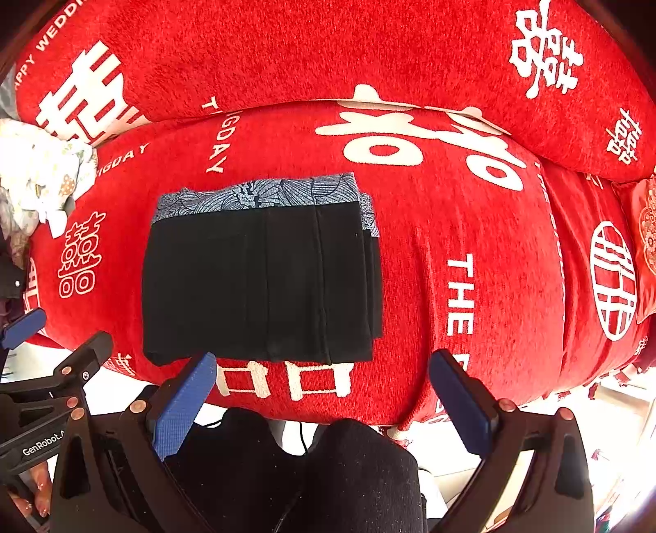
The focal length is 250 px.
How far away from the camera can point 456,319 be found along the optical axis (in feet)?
0.881

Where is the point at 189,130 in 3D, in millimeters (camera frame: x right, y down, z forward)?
(-249, -273, 365)

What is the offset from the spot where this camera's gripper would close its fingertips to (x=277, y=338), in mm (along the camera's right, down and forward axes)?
(-44, 21, 103)

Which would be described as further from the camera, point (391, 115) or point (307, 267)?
point (391, 115)

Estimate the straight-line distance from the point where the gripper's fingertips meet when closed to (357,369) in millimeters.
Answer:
161

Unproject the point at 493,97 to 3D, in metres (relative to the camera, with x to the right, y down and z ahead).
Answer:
(0.251, -0.265, 0.234)

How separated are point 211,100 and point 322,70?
189 mm

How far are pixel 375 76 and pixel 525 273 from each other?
0.343 m

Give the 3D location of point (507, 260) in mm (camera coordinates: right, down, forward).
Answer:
(249, -22, 273)

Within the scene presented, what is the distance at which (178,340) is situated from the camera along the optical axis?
24.2 centimetres

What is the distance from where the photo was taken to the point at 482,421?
0.200 ft

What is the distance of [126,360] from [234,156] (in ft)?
1.322

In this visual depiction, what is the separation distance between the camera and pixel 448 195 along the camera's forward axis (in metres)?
0.294

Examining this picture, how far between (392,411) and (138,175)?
577 mm

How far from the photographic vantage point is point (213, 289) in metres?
0.245

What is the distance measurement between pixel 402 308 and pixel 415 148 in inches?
8.99

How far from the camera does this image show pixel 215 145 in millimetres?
350

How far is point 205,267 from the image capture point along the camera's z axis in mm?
247

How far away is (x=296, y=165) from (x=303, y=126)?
0.078 metres

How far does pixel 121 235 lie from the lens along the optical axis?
1.132 feet

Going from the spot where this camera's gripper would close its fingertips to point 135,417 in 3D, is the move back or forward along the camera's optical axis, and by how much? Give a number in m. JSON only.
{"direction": "back", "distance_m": 0.072}

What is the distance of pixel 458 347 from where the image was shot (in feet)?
0.867

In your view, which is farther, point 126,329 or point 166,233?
point 126,329

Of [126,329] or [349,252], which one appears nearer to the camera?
[349,252]

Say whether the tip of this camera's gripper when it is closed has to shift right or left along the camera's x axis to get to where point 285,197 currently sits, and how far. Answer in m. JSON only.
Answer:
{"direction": "left", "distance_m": 0.038}
